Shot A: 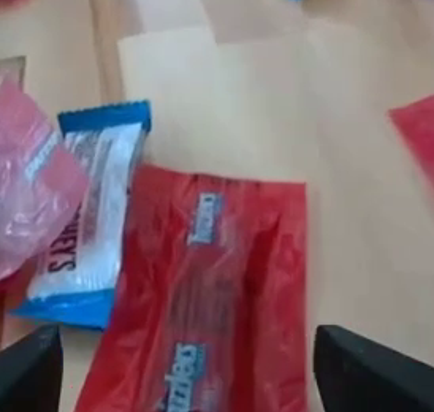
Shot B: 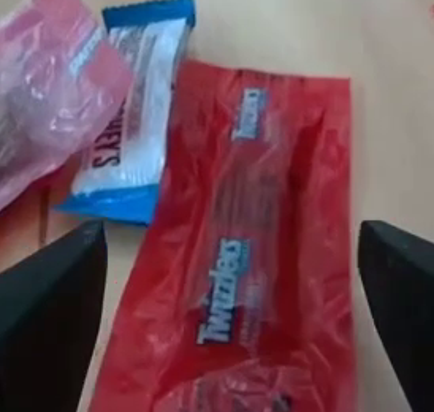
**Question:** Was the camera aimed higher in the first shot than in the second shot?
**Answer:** yes

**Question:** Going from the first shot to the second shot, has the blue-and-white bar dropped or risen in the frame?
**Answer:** risen

